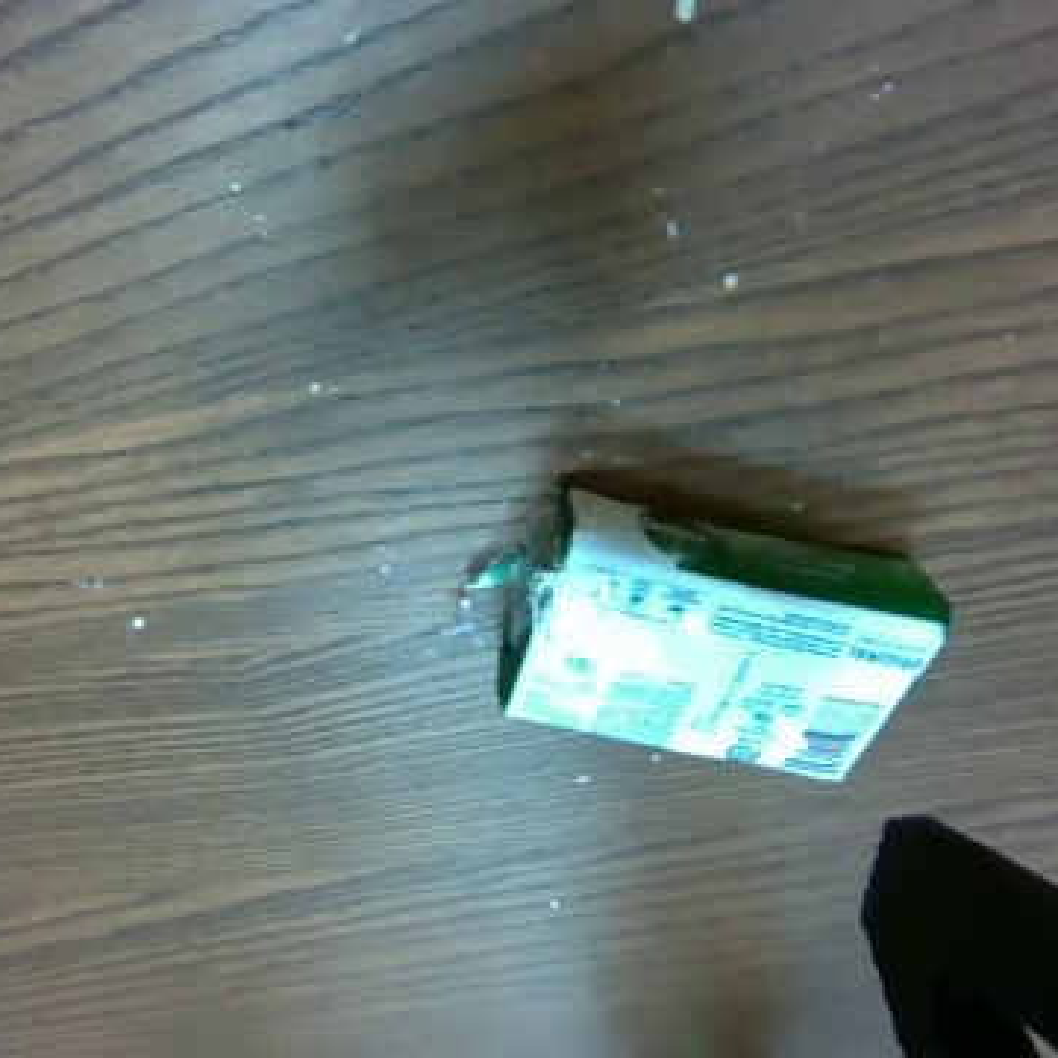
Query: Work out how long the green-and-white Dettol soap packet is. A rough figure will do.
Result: Approximately 3 inches
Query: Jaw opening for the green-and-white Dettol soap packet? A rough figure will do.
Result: Approximately 2 inches
